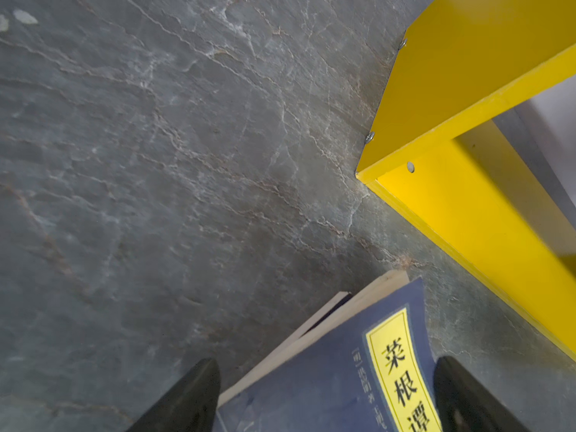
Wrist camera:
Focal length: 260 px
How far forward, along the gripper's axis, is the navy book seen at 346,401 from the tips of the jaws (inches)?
Approximately 0.9 inches.
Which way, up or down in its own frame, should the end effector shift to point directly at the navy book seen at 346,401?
Go down.
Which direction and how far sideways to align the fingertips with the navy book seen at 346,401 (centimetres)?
Looks like 1.4 centimetres right.
